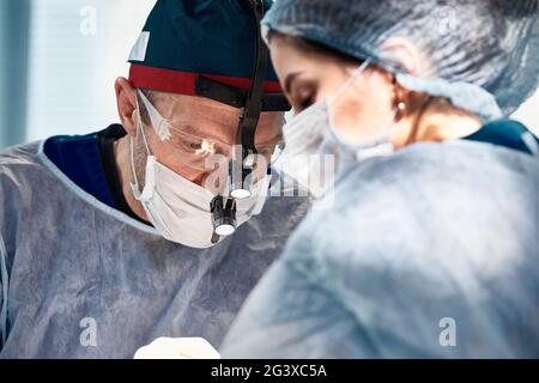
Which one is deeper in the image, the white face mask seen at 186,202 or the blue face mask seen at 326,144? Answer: white face mask
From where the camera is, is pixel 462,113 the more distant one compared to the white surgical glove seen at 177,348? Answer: no
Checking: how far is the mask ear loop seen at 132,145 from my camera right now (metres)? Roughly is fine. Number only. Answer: 1.7
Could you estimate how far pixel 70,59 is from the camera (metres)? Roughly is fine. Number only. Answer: 2.1
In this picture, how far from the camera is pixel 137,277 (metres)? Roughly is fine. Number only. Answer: 1.7
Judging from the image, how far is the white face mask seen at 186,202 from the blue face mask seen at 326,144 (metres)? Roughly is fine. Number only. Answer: 0.4
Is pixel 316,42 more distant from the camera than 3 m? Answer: no
